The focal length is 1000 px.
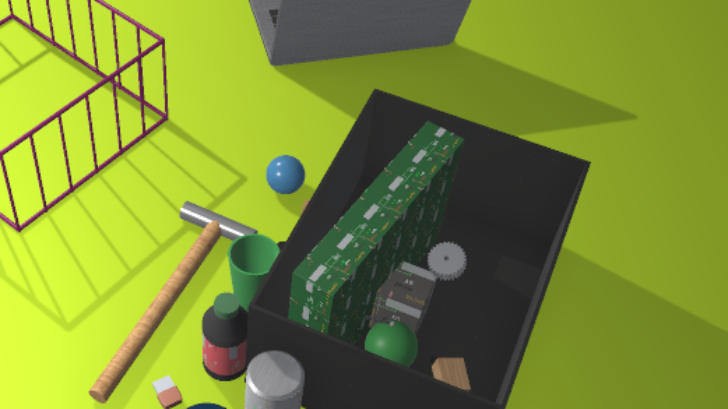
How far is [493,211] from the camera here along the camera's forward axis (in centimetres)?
144.9

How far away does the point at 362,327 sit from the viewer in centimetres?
128.9

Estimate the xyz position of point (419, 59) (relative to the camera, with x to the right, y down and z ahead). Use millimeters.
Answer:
(91, -241, 1679)

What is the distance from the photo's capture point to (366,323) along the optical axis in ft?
4.260

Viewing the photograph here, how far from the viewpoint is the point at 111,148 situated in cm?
147.3

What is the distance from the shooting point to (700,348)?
4.480 feet

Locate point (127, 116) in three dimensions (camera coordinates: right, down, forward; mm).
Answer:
(-364, -136, 1520)

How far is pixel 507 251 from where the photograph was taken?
1.430 meters

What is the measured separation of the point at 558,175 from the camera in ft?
4.448

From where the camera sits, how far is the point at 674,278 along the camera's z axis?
1.438 meters

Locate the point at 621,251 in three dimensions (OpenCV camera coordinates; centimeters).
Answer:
(36.3, 6.8, 145.8)

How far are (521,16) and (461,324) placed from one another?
0.673 m

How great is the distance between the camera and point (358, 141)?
53.97 inches
